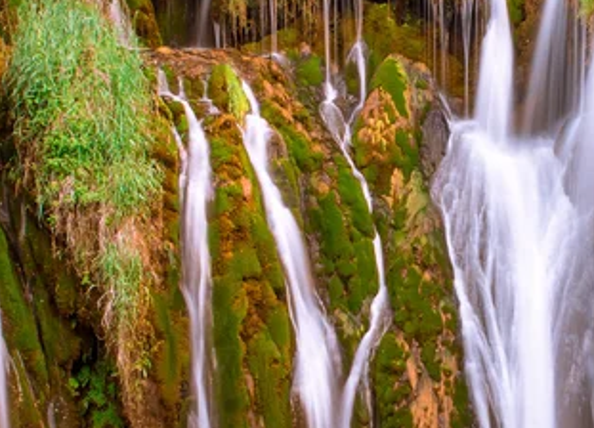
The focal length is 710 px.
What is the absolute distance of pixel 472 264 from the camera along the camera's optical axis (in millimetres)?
7372

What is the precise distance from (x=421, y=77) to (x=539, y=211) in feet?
6.92

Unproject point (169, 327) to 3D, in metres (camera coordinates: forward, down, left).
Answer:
(6.25, 0.99, 1.09)

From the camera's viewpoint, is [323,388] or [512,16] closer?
[323,388]

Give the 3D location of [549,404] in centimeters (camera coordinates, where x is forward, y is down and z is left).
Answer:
(688, 192, -255)

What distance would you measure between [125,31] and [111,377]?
11.2 feet

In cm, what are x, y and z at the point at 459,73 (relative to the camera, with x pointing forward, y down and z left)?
(897, -178, -207)

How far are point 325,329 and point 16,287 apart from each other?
2745 mm

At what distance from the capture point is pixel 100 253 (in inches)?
245

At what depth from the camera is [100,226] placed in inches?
245

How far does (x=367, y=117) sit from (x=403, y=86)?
0.56m

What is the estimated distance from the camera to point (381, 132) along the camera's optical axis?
774 centimetres

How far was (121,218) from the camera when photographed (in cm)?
622

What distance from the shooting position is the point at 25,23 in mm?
6848

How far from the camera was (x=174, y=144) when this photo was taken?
22.1 ft

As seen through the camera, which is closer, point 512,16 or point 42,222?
point 42,222

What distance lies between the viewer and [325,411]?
6.47 m

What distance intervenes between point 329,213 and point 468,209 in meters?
1.62

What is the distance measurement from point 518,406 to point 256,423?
8.73 ft

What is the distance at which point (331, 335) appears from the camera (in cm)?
670
